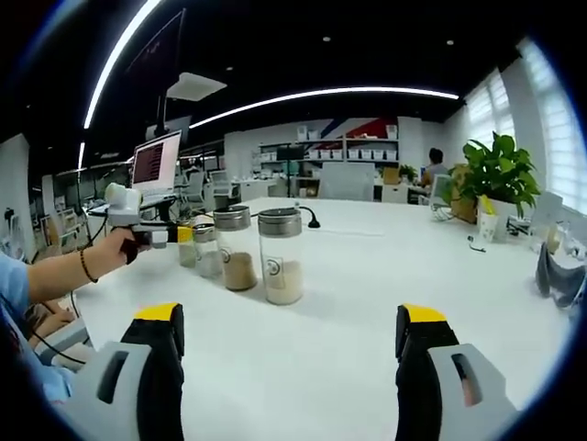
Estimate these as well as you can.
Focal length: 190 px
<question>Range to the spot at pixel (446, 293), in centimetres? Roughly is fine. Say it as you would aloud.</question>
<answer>Twenty-two centimetres</answer>
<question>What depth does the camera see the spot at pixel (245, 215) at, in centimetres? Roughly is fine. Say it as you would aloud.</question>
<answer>Twenty-six centimetres</answer>
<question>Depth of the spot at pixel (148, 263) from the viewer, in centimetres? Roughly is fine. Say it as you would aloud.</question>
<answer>Thirty-five centimetres</answer>
